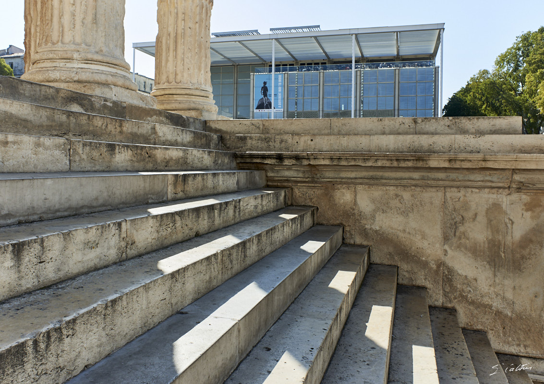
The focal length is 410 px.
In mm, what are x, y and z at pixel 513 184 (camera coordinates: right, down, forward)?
(2640, -87, 4445)

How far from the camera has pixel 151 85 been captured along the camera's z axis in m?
33.5

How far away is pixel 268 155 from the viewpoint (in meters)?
5.29

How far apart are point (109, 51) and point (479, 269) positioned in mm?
5132

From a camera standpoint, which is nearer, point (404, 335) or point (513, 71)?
point (404, 335)

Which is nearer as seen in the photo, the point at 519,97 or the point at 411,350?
the point at 411,350

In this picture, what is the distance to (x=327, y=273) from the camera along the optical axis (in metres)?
3.63

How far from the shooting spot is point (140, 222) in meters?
2.38

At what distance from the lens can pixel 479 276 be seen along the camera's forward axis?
4.66 meters

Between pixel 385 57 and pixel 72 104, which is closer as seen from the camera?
pixel 72 104

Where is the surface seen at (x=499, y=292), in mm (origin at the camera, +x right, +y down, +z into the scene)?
(2569, 1136, 4582)

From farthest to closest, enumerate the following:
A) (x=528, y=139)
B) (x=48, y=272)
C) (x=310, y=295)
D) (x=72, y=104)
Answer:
(x=528, y=139) → (x=72, y=104) → (x=310, y=295) → (x=48, y=272)

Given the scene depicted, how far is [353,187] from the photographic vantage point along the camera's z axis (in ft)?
16.9

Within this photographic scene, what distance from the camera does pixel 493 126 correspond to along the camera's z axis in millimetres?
4785

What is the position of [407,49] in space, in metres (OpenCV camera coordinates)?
(8.23, -8.68, 24.67)

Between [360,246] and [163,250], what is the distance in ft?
10.3

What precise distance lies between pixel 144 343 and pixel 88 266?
0.53 meters

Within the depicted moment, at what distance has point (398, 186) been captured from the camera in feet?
16.2

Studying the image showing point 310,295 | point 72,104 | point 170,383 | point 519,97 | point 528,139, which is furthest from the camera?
point 519,97

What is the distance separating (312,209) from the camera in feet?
16.8

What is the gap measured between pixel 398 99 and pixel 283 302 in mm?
21468

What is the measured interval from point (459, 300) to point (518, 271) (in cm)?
71

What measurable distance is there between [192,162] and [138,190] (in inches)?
58.1
